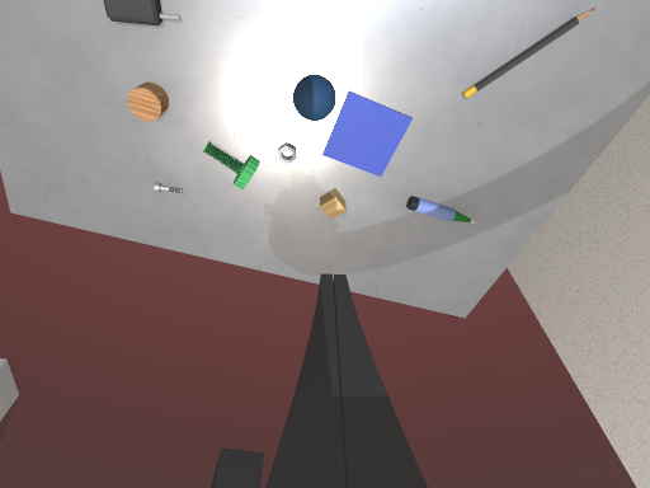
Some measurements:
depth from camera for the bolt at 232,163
Depth: 406 mm.
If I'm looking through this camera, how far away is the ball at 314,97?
Estimated at 344 mm.
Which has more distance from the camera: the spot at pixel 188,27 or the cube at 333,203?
The cube at 333,203 lies farther out.
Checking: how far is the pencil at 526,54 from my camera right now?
Approximately 352 mm.
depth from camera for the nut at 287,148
Somewhere near 408 mm.
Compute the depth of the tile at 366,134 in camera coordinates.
About 405 mm from the camera.
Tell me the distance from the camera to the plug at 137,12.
I'd estimate 324 mm.
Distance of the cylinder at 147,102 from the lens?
I'd say 366 mm.
